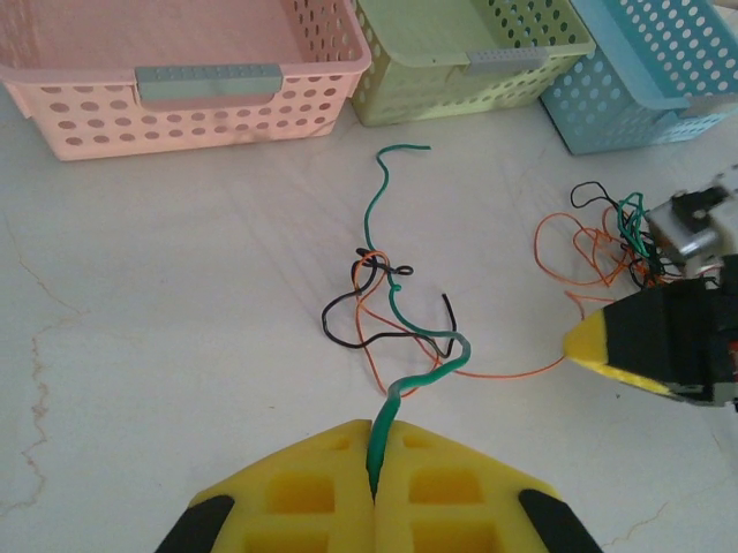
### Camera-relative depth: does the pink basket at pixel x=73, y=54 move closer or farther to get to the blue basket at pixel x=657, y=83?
farther

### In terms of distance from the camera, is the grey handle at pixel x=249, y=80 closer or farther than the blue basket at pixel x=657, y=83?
closer

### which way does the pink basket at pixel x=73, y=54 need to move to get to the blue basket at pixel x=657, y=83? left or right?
right

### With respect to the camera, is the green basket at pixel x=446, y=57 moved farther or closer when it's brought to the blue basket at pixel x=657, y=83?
farther

